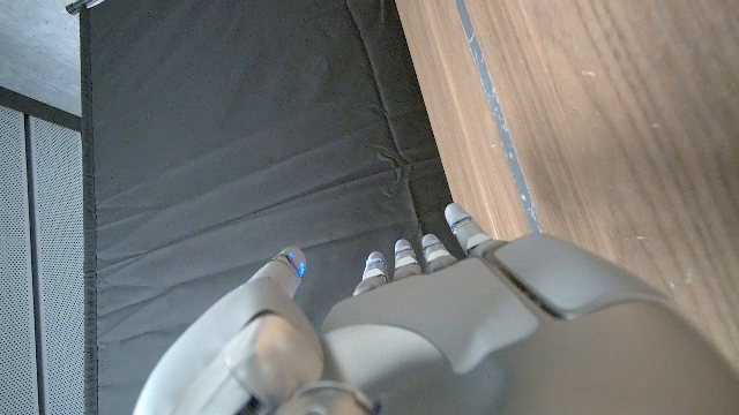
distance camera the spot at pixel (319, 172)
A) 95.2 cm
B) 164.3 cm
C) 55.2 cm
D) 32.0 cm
C) 55.2 cm
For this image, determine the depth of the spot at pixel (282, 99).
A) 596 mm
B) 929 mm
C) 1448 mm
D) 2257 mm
A) 596 mm
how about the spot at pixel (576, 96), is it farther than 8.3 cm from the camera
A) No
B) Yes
B) Yes
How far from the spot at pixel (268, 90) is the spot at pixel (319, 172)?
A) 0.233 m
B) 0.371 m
A) 0.233 m
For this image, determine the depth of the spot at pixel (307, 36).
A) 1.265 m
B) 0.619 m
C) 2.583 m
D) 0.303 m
B) 0.619 m
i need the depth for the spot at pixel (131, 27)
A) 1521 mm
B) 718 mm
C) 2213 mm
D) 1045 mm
B) 718 mm
